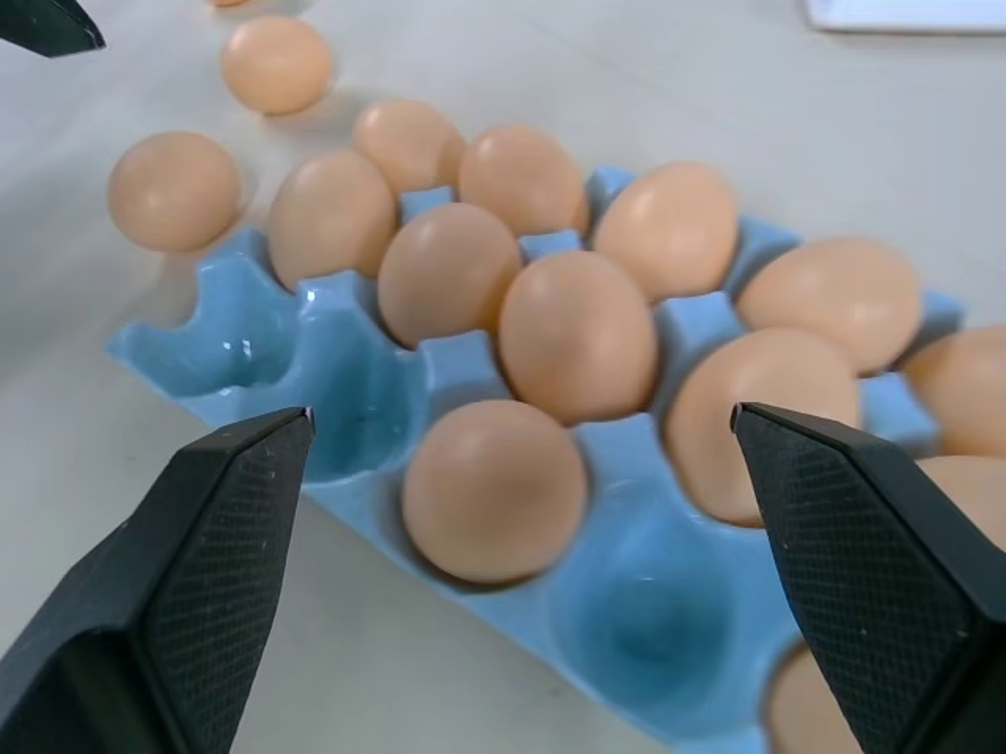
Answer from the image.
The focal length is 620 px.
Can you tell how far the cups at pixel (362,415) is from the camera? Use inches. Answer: Looks like 6.8 in.
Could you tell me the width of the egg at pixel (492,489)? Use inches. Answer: 1.5 in wide.
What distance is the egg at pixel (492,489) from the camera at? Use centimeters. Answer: Close to 12.3 cm.
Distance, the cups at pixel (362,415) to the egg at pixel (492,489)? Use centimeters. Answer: It comes to 6.2 cm.
